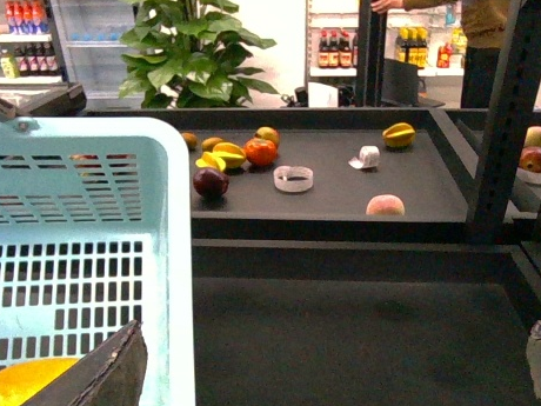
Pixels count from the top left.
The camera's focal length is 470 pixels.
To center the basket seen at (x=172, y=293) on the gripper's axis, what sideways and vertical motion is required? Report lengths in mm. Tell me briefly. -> Shift 93 mm to the left and 145 mm down.
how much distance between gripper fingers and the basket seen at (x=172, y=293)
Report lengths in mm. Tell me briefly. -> The basket seen at (x=172, y=293) is 263 mm away.
